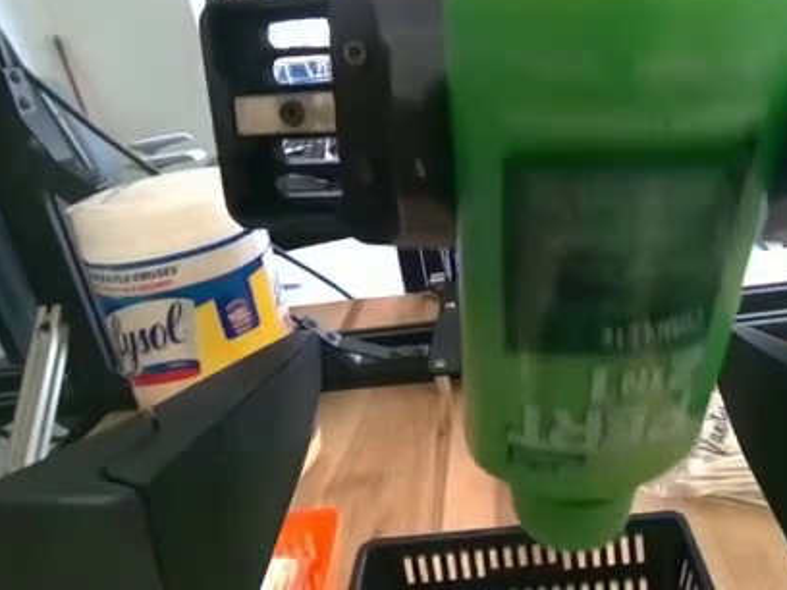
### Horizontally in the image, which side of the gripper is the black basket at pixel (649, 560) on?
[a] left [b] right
[b]

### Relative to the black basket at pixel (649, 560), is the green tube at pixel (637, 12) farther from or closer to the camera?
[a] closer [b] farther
[a]

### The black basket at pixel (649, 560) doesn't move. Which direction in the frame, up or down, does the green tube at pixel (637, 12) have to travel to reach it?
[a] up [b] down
[b]

